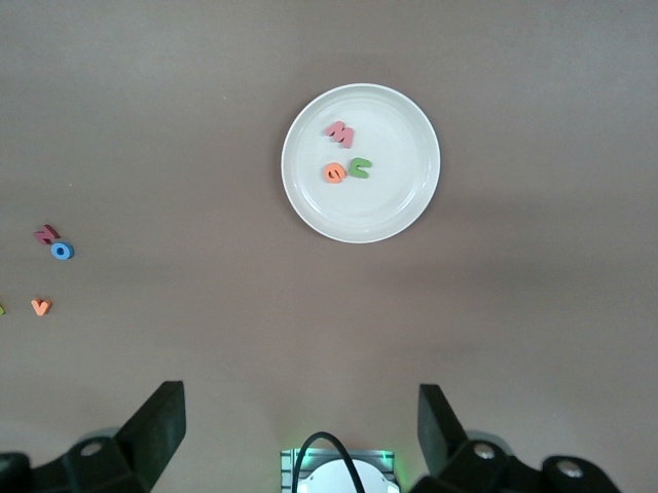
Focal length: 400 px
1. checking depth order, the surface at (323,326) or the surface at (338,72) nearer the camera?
The surface at (338,72).
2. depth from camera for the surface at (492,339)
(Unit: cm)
60.3 cm.
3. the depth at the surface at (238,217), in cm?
54.3 cm.
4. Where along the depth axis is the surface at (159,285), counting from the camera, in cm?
57.6 cm.
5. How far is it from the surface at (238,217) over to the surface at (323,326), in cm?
20.4 cm.
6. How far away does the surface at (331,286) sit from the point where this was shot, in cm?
57.6 cm.
